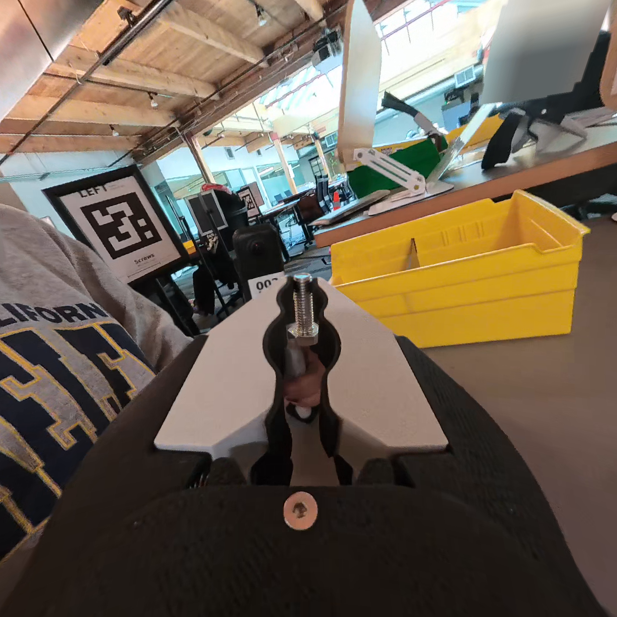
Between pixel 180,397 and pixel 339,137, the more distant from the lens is pixel 339,137.
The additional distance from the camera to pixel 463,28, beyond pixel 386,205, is 411.6 centimetres.
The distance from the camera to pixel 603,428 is 19.9 centimetres.
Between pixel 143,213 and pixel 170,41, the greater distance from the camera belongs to pixel 170,41.
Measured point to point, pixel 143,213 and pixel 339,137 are 64.6 centimetres apart.
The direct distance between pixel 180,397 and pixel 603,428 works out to 26.5 centimetres.
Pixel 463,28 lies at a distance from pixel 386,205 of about 637.6 centimetres.
